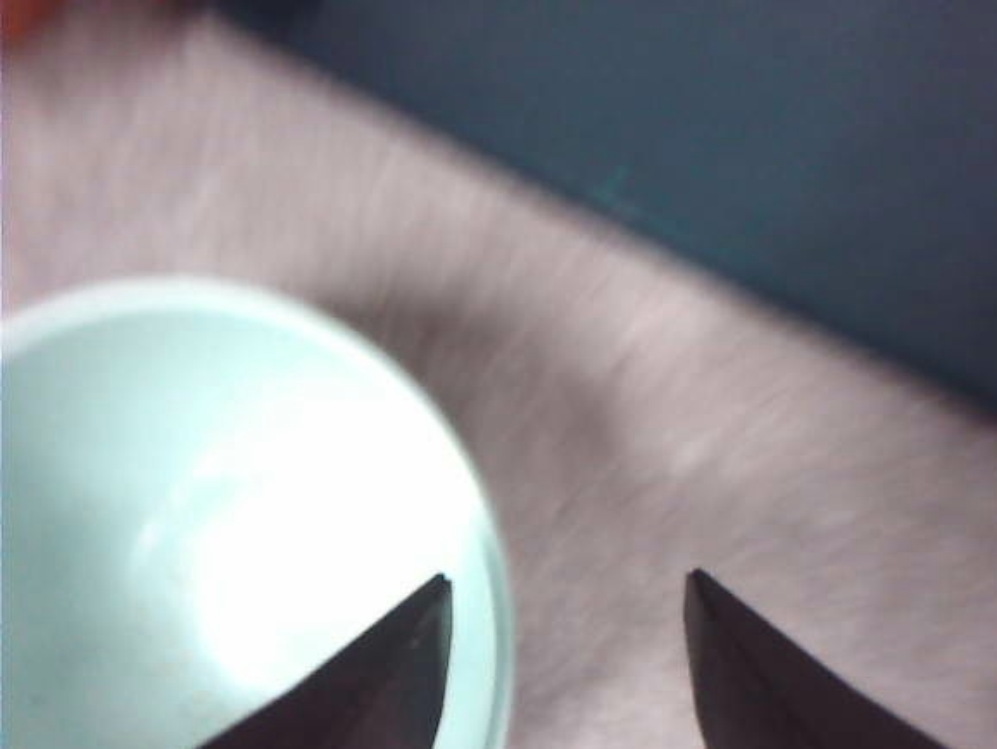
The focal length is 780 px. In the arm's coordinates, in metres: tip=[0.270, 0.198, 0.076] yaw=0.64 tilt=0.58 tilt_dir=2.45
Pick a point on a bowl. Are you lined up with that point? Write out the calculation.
Bowl: at (235, 484)
Spot straight below the gripper: (603, 588)
Offset right in the image ≈ -0.085 m
Offset up in the image ≈ 0.023 m
Image right, in the arm's axes = (cos(yaw), sin(yaw)) = (cos(0.64), sin(0.64)) = (0.802, 0.597)
Image up, in the arm's axes = (-sin(yaw), cos(yaw)) = (-0.597, 0.802)
Move = offset right * image right + offset up * image up = -0.085 * (0.802, 0.597) + 0.023 * (-0.597, 0.802) = (-0.082, -0.032) m
Target = tip + move = (0.270, 0.198) + (-0.082, -0.032) = (0.188, 0.166) m
Length of the move = sqrt((-0.082)^2 + (-0.032)^2) = 0.088 m
Lined up (within 0.02 m)? 0.088 >= 0.02, so no
